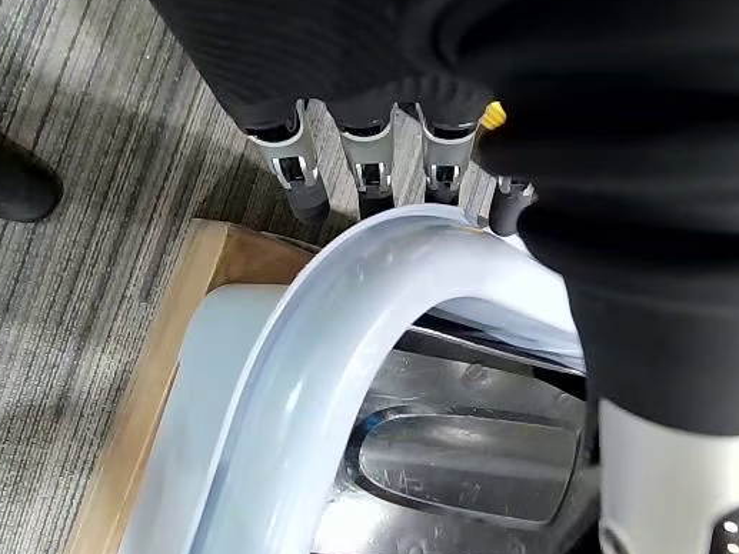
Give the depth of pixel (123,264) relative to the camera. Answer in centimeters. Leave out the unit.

51.7

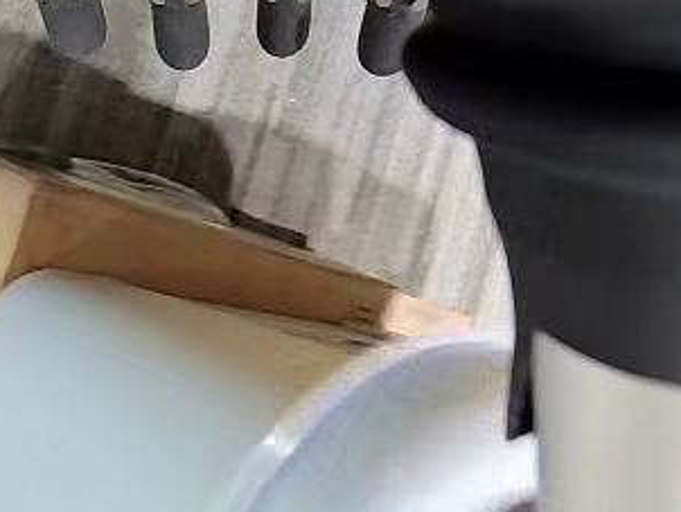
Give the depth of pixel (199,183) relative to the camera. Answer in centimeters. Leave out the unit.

63.0

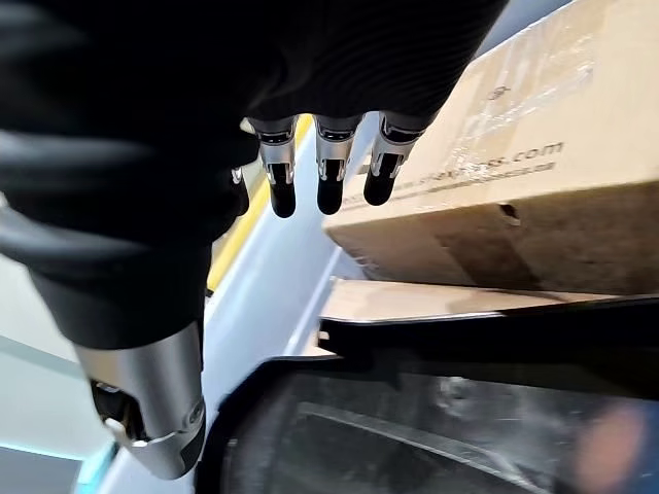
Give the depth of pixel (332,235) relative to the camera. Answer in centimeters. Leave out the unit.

30.8

